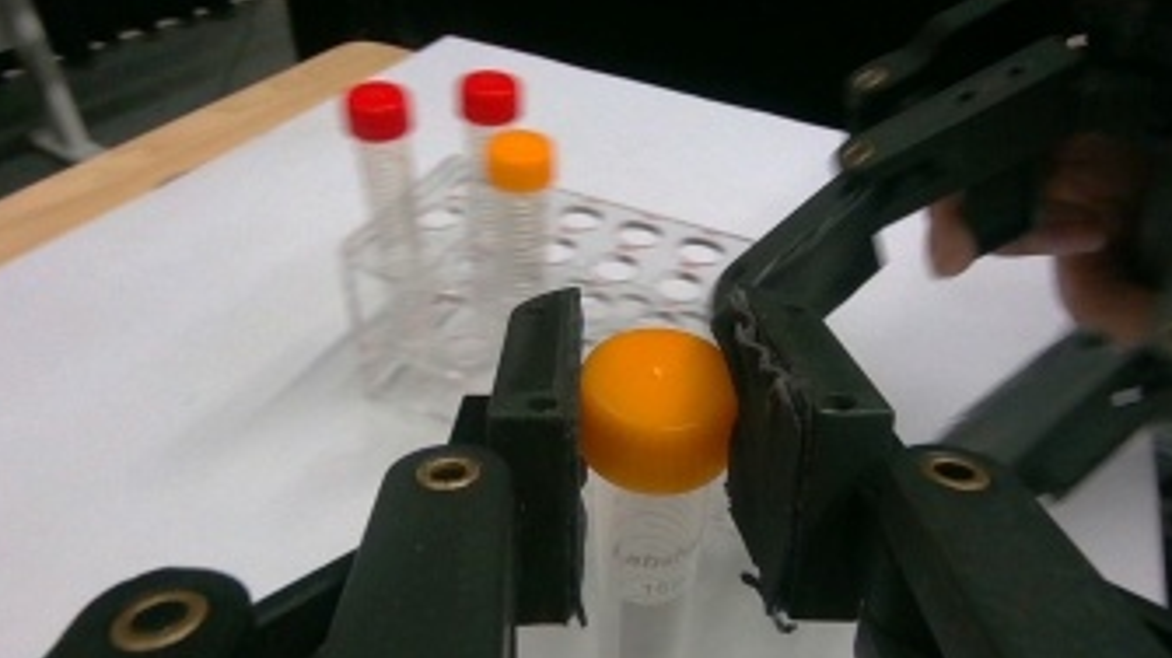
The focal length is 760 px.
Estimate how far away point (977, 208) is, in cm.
17.1
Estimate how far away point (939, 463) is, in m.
0.071
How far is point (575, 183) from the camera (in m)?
0.446
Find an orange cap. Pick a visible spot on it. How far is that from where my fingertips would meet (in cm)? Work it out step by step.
Where the fingertips would meet: pixel (648, 380), depth ≈ 11.4 cm
Orange cap: pixel (519, 148), depth ≈ 22.4 cm
Forward = object depth − fingertip depth = 22.4 − 11.4 = 11.0 cm
Right of the fingertips ≈ -2.9 cm
Down from the fingertips ≈ -6.1 cm
Straight-line distance = √(forward² + right² + down²) = √(11.0² + (-2.9)² + (-6.1)²) = 12.9 cm
